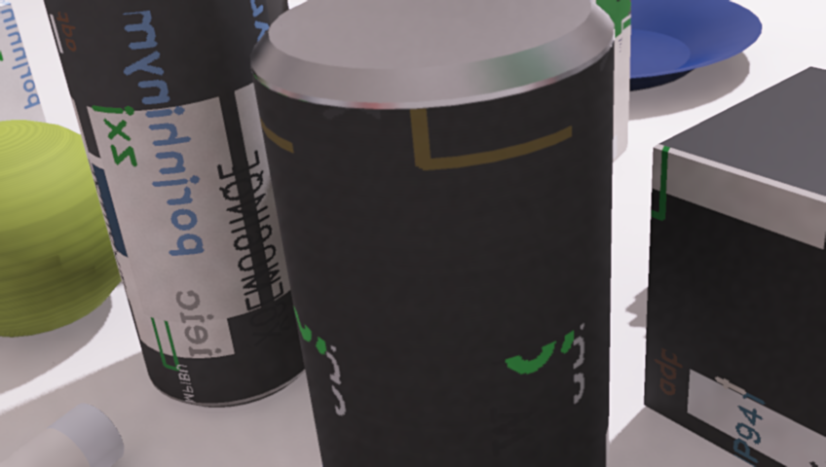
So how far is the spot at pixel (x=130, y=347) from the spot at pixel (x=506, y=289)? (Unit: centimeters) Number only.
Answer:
17.8
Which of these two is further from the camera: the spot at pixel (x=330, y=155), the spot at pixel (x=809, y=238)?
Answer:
spot at pixel (x=809, y=238)
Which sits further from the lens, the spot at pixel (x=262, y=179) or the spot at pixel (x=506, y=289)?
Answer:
spot at pixel (x=262, y=179)
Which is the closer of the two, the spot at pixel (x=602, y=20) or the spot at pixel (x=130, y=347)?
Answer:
spot at pixel (x=602, y=20)
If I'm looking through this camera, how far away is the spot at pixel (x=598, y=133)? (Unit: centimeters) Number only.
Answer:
16.4
